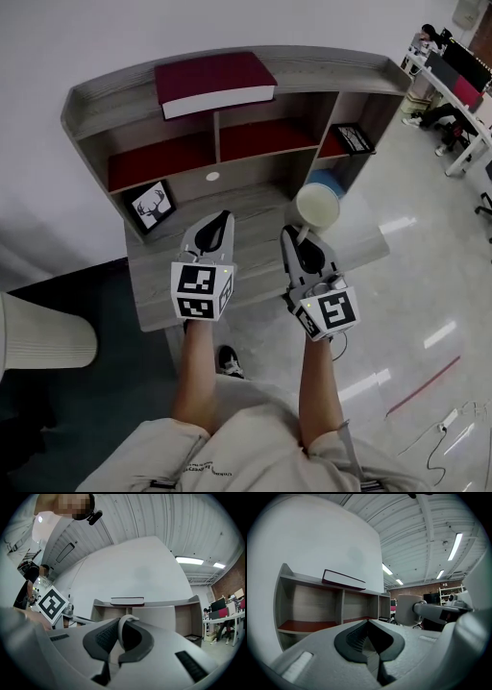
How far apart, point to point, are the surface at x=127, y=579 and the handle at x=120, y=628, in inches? 23.6 in
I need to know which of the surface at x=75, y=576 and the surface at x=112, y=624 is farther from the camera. The surface at x=75, y=576
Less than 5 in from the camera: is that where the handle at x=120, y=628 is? Yes
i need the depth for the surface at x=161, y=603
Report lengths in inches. 16.8 in
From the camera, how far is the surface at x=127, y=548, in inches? 38.0 in
